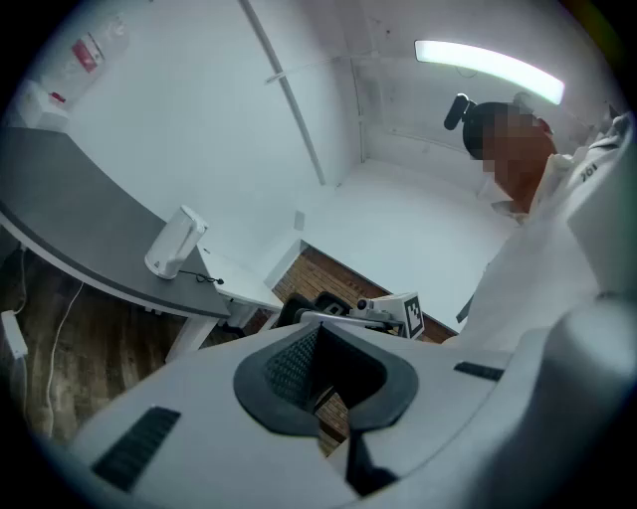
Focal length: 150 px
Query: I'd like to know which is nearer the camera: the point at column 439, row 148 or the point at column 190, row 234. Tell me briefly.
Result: That would be the point at column 190, row 234.
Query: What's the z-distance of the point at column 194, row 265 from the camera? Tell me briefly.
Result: Looks like 69 centimetres.
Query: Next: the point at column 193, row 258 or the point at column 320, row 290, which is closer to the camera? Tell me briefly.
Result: The point at column 193, row 258, I think.
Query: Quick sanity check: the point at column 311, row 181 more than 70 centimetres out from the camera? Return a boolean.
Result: True
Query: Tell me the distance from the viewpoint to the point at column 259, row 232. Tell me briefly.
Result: Roughly 144 centimetres from the viewpoint.
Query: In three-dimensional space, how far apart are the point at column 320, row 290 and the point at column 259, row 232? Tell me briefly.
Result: Somewhere around 88 centimetres.
